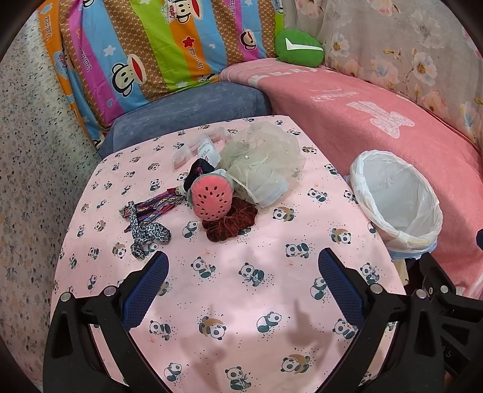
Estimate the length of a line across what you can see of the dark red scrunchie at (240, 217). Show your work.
Physical span ≈ 8.5 cm
Opposite edges: (208, 238), (252, 204)
Span in the image = √((252 - 208)² + (238 - 204)²) = 56 px
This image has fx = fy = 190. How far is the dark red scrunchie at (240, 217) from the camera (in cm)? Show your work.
Depth = focal length × physical span / span in the image = 190 × 8.5 / 56 = 28.8 cm
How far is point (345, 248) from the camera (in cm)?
24.5
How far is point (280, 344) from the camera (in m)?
0.171
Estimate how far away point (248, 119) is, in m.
0.546
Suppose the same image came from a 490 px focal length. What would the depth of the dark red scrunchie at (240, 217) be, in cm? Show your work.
Depth = focal length × physical span / span in the image = 490 × 8.5 / 56 = 74.4 cm
